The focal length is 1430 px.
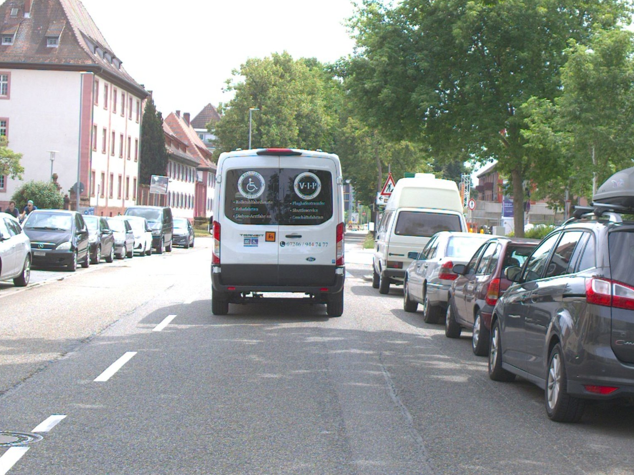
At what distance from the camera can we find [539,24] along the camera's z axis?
41.6 metres

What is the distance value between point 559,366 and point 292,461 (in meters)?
3.53

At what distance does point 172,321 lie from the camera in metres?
20.0

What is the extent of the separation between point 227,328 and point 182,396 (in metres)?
7.16

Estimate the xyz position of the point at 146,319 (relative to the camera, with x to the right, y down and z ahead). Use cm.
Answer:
(-248, 118, 2077)

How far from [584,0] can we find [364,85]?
7042 millimetres

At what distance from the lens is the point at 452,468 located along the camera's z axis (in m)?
8.83

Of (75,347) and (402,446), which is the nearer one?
(402,446)

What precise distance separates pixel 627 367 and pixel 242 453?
3.17m

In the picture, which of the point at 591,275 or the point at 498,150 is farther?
the point at 498,150

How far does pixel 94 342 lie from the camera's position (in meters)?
17.0

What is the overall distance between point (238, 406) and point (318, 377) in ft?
6.84

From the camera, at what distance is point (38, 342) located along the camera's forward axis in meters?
17.0

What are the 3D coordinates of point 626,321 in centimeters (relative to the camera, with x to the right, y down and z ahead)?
(231, 63, 1072)

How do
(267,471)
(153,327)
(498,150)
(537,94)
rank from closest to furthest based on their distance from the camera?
(267,471) < (153,327) < (537,94) < (498,150)

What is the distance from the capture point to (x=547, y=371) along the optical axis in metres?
12.2

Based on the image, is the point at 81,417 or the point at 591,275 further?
the point at 591,275

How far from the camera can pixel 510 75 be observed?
4293cm

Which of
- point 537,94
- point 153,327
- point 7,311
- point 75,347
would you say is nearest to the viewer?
point 75,347

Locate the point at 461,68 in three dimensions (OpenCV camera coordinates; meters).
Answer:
(4.50, -5.27, 44.92)

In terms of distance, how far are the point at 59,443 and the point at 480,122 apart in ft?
112

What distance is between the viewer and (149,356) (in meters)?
15.4

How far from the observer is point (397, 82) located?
43.2m
